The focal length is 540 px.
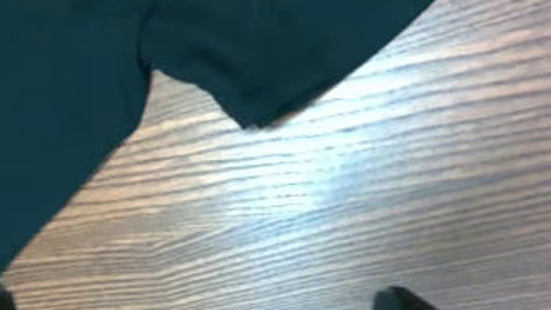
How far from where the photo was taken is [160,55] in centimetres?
34.0

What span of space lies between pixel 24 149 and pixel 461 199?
0.281 metres

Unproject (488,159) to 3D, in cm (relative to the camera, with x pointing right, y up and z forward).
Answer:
(11.2, -0.1, 31.1)

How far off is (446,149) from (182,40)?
0.552 feet

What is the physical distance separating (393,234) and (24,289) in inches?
9.84

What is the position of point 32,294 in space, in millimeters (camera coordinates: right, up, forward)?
(-170, -98, 363)

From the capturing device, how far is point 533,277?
309 millimetres

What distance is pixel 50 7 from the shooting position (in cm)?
35.3

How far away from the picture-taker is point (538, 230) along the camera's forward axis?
0.308 m

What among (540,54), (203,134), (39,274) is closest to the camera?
(540,54)

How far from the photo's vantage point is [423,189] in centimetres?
31.7

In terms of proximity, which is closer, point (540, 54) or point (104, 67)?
point (540, 54)

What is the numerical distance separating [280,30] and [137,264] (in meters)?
0.174

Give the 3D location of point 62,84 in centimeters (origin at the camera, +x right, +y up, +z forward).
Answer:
(-14.6, 4.8, 35.2)

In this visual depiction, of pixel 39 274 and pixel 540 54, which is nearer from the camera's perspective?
pixel 540 54

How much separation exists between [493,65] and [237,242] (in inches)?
6.92

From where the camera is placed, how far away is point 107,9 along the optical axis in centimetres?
34.5

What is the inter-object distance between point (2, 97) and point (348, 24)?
0.243 m

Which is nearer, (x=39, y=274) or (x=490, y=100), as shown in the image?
(x=490, y=100)

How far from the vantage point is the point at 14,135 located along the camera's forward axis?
14.18 inches

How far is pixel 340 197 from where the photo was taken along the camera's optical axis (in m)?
0.325

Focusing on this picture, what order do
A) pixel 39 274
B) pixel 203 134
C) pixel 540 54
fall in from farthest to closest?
pixel 39 274, pixel 203 134, pixel 540 54

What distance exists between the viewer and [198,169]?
340 mm
